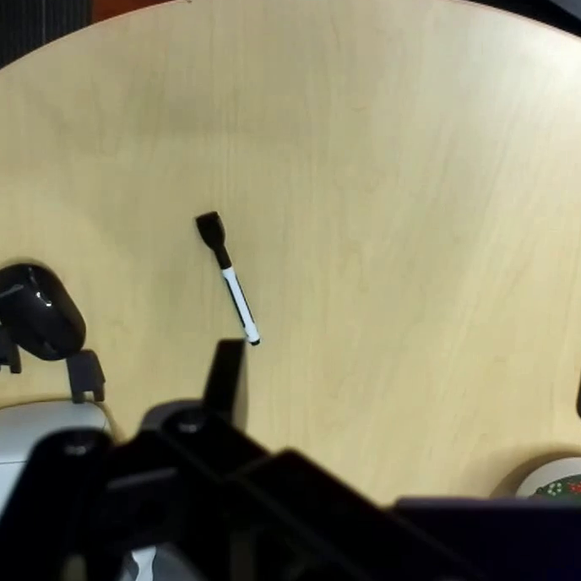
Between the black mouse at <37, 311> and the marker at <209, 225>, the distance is 16.2cm.
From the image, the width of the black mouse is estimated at 5.8cm.
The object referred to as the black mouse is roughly 9.3cm long.
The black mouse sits 51.6cm from the camera.
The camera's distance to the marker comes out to 50.1cm.
